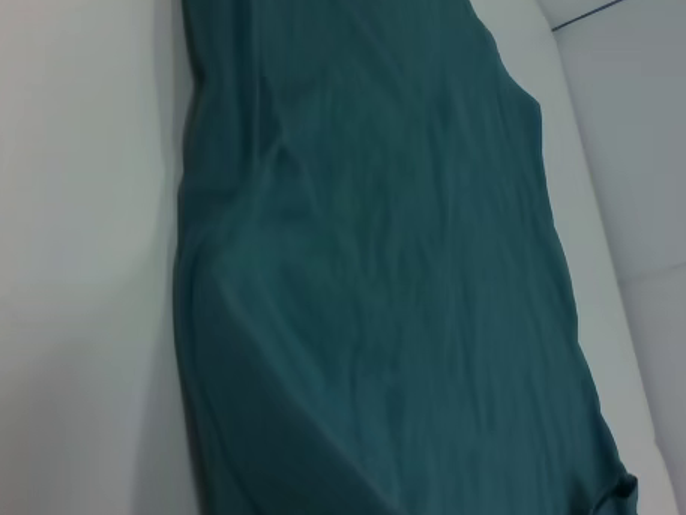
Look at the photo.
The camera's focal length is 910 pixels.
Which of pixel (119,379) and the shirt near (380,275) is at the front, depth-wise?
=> pixel (119,379)
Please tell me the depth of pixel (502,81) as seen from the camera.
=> about 77.2cm
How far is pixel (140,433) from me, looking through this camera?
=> about 22.7cm
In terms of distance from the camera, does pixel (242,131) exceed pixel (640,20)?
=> no
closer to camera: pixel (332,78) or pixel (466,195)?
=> pixel (332,78)
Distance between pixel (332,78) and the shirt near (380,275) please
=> about 9.8cm
